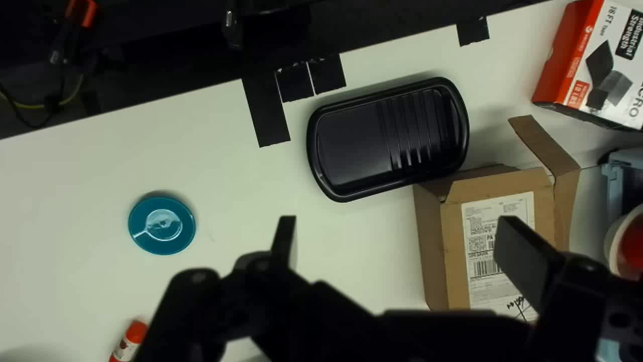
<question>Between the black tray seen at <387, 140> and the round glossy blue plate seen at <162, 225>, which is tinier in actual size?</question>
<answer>The round glossy blue plate.</answer>
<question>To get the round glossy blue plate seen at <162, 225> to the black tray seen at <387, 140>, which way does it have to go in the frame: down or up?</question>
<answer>Up.</answer>
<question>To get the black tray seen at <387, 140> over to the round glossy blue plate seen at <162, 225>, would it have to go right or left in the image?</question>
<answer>Left.</answer>
